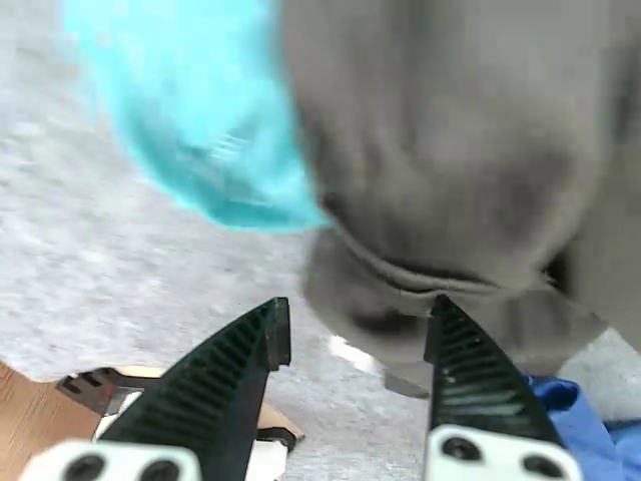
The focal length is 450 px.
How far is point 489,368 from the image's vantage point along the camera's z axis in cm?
9.6

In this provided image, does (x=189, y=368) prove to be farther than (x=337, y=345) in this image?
No

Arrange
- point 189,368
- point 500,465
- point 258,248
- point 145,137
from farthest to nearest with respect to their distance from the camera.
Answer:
point 258,248 → point 145,137 → point 189,368 → point 500,465

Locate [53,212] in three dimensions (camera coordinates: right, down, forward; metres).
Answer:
(-0.094, -0.009, 0.169)

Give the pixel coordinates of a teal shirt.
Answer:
[191,120]

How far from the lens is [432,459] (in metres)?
0.073

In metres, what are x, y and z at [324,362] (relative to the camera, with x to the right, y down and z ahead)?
(0.007, 0.060, 0.217)

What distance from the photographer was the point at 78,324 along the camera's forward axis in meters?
0.211

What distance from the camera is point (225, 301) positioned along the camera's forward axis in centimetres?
19.3

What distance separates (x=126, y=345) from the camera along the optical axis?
21.9 centimetres

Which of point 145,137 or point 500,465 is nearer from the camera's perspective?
point 500,465

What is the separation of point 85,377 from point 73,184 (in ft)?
0.416

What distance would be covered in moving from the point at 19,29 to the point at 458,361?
14.3 centimetres

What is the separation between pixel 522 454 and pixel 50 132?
6.07 inches

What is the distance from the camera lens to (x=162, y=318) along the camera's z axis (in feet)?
0.668

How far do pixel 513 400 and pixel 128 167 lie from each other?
13.1cm

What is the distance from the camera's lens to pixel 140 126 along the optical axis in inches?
4.95

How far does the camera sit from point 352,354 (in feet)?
0.690
